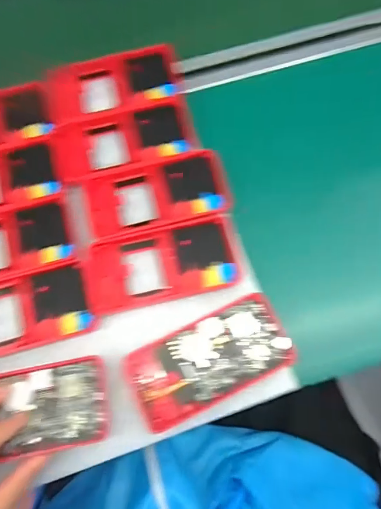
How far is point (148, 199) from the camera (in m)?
0.330
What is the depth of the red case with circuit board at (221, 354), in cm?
29.4
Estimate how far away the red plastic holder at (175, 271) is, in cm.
32.1
